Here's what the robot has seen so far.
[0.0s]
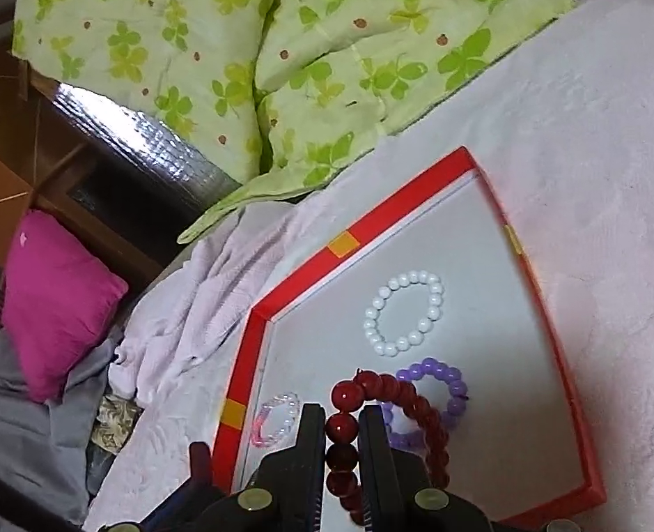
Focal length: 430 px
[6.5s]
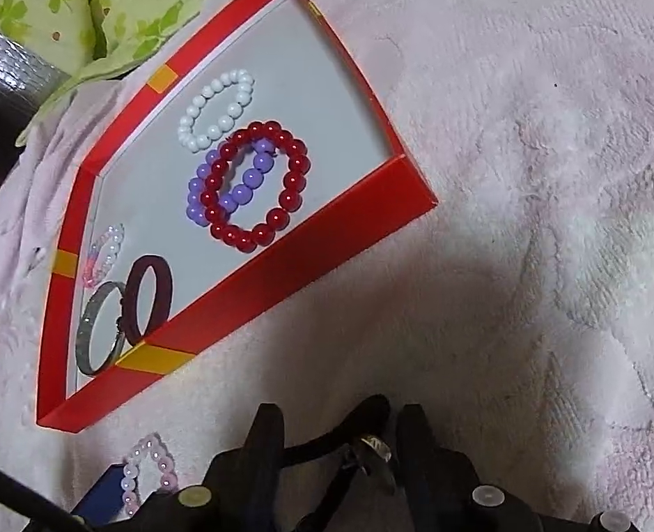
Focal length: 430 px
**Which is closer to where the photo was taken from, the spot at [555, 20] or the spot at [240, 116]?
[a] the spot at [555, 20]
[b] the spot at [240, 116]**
a

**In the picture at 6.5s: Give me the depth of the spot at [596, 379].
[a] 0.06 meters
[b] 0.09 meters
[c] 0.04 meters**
b

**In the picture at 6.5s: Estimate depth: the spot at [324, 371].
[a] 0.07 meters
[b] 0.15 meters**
b

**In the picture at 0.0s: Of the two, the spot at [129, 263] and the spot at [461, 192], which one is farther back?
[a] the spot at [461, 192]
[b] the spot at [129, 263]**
b

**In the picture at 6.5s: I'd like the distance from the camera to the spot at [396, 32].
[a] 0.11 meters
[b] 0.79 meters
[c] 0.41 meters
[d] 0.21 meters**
d

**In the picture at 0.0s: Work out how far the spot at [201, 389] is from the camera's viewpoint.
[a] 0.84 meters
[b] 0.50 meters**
b

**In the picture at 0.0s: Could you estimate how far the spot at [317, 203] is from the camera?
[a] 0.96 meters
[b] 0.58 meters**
b

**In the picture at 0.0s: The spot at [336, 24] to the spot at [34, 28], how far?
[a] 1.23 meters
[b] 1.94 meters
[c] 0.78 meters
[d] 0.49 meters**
c

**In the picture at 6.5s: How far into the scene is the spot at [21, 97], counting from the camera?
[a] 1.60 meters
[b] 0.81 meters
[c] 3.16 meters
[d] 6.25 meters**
b

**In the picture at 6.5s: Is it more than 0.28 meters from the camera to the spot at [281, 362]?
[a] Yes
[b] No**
b

